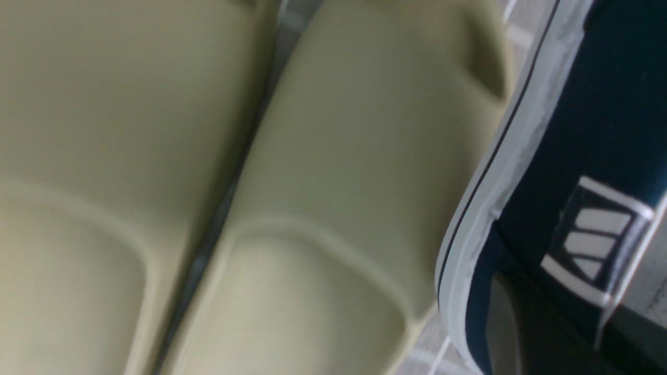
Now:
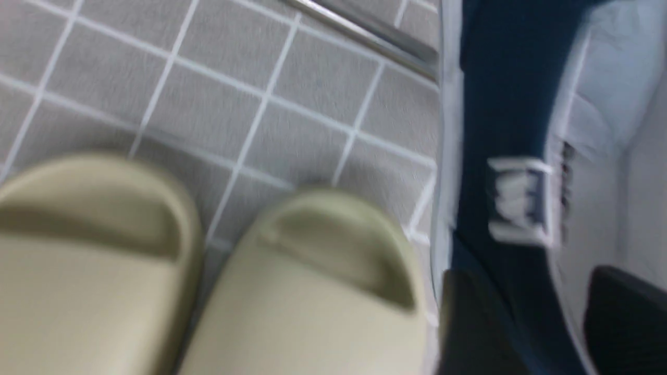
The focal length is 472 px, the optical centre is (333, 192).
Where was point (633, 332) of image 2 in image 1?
on the gripper
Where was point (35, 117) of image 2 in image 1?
out of view
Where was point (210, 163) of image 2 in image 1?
out of view
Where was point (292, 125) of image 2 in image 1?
out of view
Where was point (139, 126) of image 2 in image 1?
out of view
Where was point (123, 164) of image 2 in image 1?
out of view
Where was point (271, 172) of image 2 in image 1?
out of view
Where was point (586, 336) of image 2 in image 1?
on the gripper
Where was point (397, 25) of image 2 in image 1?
out of view
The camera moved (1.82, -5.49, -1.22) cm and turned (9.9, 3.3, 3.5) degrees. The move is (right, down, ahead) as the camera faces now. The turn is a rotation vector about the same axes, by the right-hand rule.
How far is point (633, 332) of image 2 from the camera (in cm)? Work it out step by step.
Same point in image 1: it moves with the camera, so can't triangulate
Estimated depth ≈ 9.9 cm
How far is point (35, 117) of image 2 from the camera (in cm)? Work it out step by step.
Same point in image 1: out of view, so can't triangulate
Estimated depth ≈ 23.0 cm
